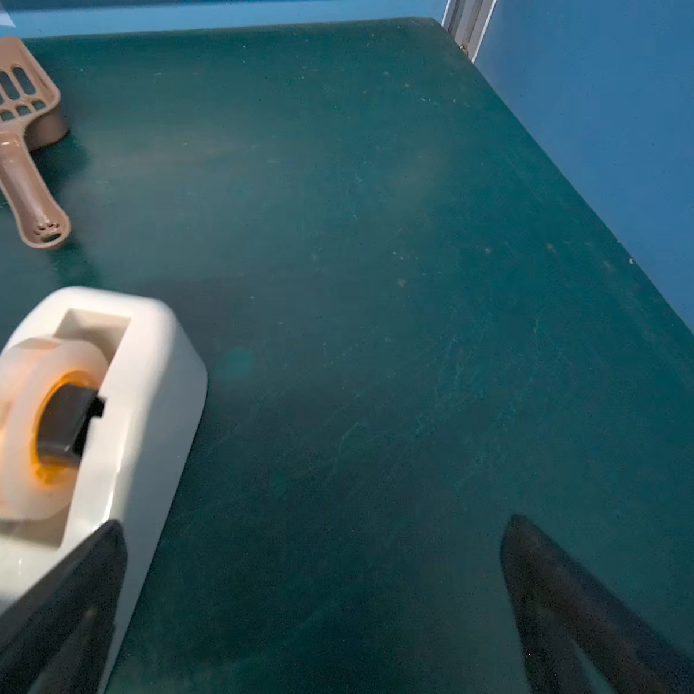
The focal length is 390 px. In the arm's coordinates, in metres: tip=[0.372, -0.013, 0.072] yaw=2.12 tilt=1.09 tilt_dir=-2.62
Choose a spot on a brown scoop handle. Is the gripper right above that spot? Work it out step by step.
Brown scoop handle: pixel (40, 215)
Going straight down, the gripper lands at: (295, 583)
Error right in the picture ≈ -0.139 m
Error up in the picture ≈ 0.153 m
Picture right, in the arm's axes = (cos(yaw), sin(yaw)) = (cos(2.12), sin(2.12)) = (-0.522, 0.853)
Picture up, in the arm's axes = (-sin(yaw), cos(yaw)) = (-0.853, -0.522)
Move = error right × picture right + error up × picture up = -0.139 × (-0.522, 0.853) + 0.153 × (-0.853, -0.522) = (-0.058, -0.198) m
Target = tip + move = (0.372, -0.013) + (-0.058, -0.198) = (0.314, -0.211) m
Distance to move = √((-0.058)² + (-0.198)²) = 0.206 m
Lined up (within 0.02 m)? 0.206 ≥ 0.02, so no
